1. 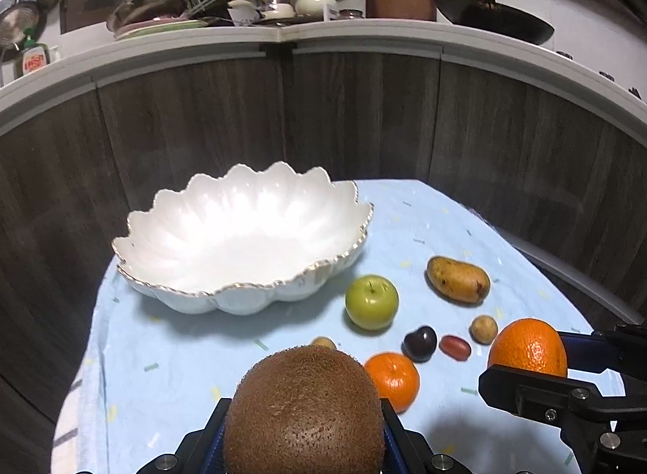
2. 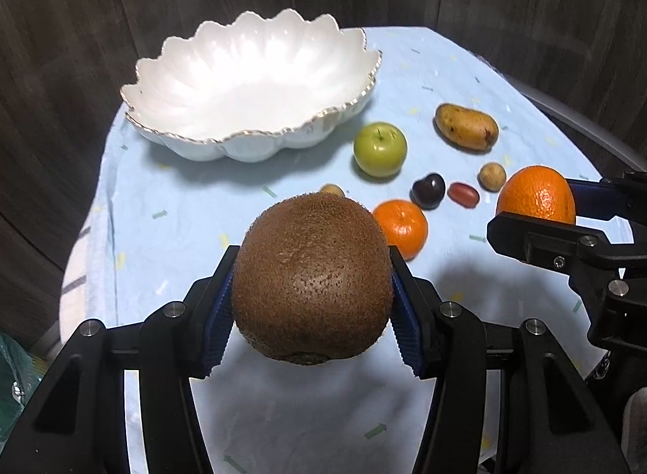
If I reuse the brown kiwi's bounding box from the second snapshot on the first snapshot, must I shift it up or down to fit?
down
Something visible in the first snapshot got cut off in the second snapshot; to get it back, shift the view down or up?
up
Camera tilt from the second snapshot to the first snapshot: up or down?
up
